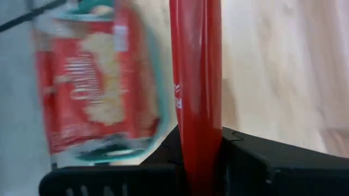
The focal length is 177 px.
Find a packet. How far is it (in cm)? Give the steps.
Location: (194, 86)
Opposite edges: (175, 98), (220, 98)
Size in the image = 220 - 175 = 45 px
Physical size ≈ 1.6 cm
Depth = focal length * physical size / size in the image = 177 * 1.6 / 45 = 6.3 cm
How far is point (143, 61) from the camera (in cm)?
22.0
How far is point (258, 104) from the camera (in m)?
0.232
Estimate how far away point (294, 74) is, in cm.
21.8
